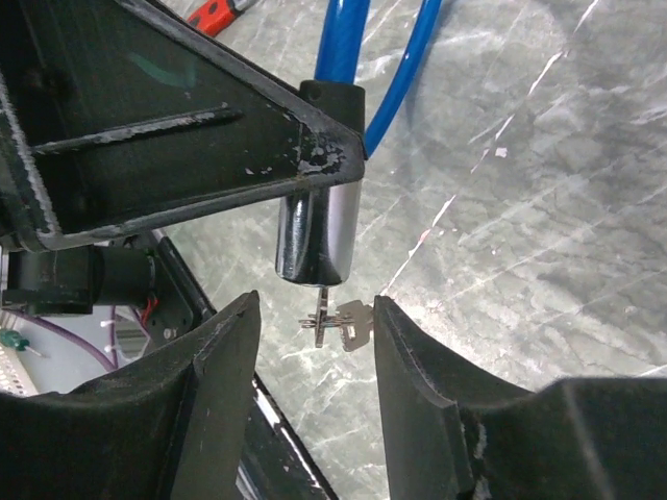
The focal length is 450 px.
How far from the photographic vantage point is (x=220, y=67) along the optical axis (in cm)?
11.2

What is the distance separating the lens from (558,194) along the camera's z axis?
0.250 metres

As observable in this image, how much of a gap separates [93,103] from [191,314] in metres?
0.350

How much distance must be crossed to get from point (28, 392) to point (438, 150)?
705mm

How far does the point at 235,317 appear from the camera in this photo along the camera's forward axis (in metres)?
0.116

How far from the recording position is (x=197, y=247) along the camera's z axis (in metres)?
0.461

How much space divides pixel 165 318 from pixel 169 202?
0.382m

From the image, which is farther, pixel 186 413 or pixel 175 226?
pixel 175 226

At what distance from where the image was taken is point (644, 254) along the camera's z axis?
0.729ft

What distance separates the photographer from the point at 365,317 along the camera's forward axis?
16.4cm

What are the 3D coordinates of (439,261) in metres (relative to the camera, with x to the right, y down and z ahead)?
(0.068, 0.008, 0.291)

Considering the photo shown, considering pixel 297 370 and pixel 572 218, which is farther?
pixel 297 370

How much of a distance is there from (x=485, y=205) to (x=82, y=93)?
0.740 ft

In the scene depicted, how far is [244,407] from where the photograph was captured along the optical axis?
116 mm

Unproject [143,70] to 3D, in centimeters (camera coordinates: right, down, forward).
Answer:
(-4.7, -4.5, 11.2)

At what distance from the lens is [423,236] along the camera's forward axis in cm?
29.9

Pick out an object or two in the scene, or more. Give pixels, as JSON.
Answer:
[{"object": "small silver key", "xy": [324, 321]}]

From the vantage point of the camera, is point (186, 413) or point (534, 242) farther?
point (534, 242)
